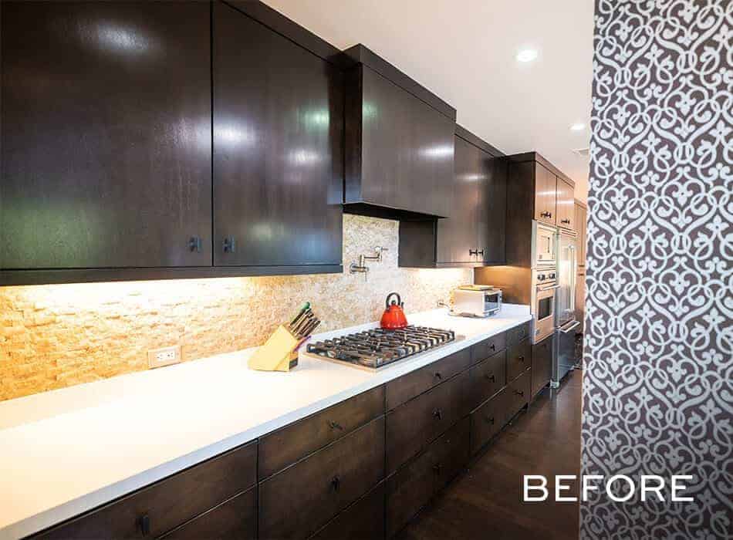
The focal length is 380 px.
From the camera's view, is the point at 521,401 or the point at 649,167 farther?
the point at 521,401

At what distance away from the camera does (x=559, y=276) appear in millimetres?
4176

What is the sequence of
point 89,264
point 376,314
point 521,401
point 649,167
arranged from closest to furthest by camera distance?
1. point 649,167
2. point 89,264
3. point 376,314
4. point 521,401

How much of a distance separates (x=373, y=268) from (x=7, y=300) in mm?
1960

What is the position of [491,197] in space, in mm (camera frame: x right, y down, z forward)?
(1193, -694, 3580)

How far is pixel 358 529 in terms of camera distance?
1604 millimetres

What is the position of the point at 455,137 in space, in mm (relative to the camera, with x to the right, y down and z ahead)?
(713, -1059, 3012)

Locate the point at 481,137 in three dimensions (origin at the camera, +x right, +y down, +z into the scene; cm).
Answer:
(101, -116, 331)

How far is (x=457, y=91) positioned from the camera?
2375mm

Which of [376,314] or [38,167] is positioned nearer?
[38,167]

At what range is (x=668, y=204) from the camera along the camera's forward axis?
2.89 ft

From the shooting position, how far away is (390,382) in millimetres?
1776

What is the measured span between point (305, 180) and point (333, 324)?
1.02 meters

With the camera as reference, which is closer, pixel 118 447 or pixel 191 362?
pixel 118 447

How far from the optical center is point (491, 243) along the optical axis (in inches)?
142

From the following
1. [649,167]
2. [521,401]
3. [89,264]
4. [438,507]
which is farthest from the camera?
[521,401]

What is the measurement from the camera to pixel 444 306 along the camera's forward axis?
3566mm

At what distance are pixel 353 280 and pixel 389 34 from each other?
4.71 ft

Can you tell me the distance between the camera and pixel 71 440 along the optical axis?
42.7 inches

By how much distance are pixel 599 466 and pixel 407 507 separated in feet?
4.09

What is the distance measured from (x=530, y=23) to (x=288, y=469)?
2.08 m

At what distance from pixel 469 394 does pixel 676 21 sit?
6.95ft

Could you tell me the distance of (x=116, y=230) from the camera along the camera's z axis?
3.76ft
